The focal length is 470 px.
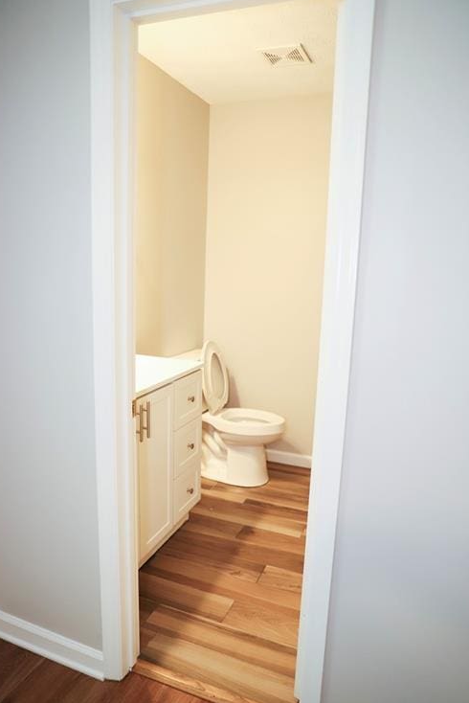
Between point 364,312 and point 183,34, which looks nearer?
point 364,312

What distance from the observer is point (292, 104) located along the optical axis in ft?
10.6

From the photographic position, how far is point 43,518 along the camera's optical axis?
5.64 ft

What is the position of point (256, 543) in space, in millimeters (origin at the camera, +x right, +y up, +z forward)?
(115, -1027, 2518)

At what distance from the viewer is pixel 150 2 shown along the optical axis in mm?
1316

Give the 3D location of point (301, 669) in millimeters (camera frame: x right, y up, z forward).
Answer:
(213, -1006, 1487)

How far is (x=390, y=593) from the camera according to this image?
1.31 metres

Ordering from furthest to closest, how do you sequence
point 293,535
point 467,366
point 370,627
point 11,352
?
1. point 293,535
2. point 11,352
3. point 370,627
4. point 467,366

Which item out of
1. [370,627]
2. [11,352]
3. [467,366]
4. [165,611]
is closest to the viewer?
[467,366]

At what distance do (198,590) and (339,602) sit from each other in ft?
3.19

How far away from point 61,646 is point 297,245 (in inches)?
106

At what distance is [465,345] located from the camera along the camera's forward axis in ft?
3.73

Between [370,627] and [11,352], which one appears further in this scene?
[11,352]

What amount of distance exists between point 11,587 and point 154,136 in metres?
2.48

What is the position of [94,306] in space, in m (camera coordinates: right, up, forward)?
(-0.44, 0.14, 1.47)

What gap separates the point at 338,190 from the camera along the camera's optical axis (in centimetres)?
119

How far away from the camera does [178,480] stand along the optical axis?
248 centimetres

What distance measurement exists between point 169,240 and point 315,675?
8.26 ft

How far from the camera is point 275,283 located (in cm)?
348

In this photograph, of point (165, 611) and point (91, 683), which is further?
point (165, 611)

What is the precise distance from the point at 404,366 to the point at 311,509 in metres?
0.50

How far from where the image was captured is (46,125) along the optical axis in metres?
1.46

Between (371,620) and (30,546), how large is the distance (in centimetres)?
124
